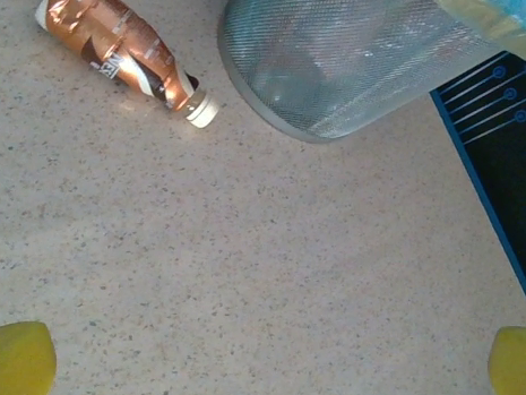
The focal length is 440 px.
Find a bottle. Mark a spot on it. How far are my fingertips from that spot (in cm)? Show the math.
Where the fingertips would meet: at (269, 349), depth ~ 9.3 cm
Bottle: at (78, 11), depth ~ 33.7 cm
Forward = object depth - fingertip depth = 33.7 - 9.3 = 24.4 cm
Right of the fingertips ~ -14.4 cm
Down from the fingertips ~ -16.9 cm
Total distance = sqrt(forward**2 + right**2 + down**2) = sqrt(24.4**2 + (-14.4)**2 + (-16.9)**2) = 33.0 cm
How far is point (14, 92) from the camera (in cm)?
34.2
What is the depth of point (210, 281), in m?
0.38
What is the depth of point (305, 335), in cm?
40.8
